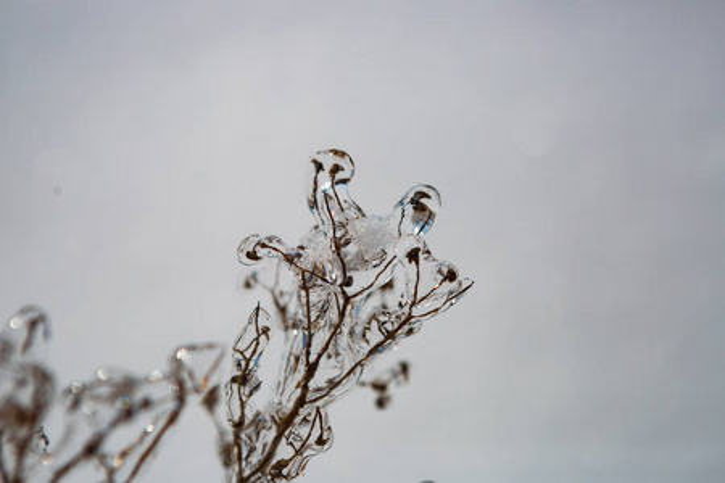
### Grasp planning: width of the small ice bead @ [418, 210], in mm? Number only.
9

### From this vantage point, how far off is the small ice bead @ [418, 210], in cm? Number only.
17.2

